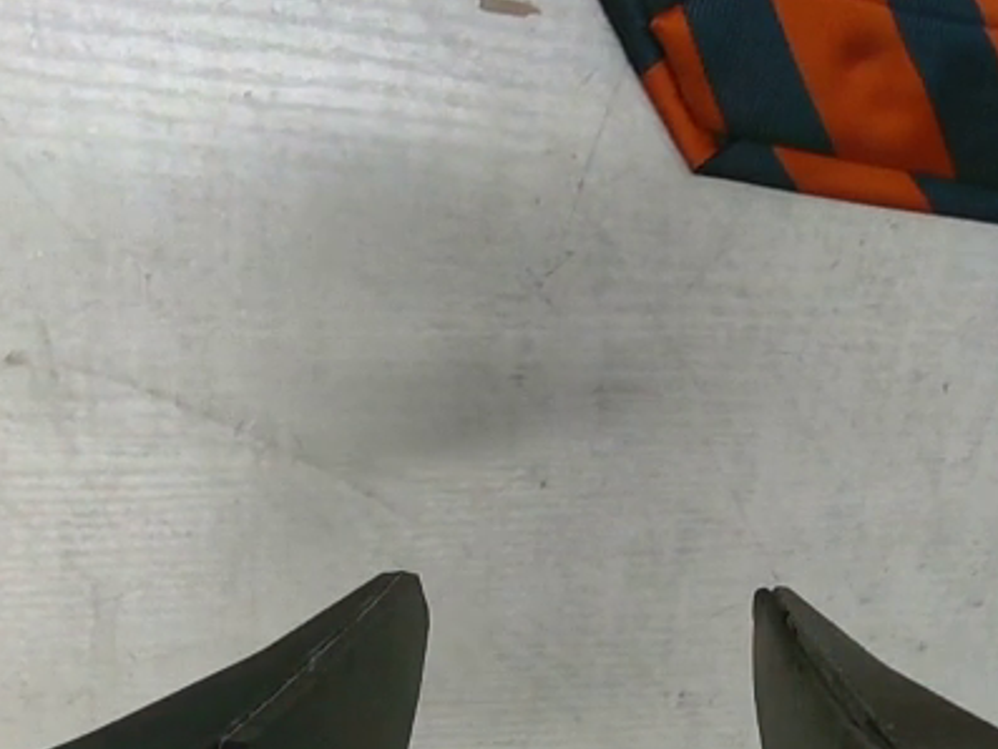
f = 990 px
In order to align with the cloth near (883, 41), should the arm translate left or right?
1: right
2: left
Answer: 1
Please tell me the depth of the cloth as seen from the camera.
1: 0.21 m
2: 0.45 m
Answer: 1
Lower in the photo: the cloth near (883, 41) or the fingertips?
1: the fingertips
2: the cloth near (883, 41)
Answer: 1
